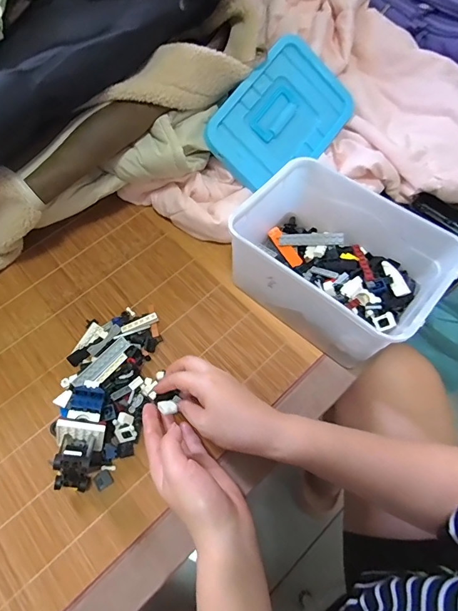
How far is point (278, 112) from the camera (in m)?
0.525
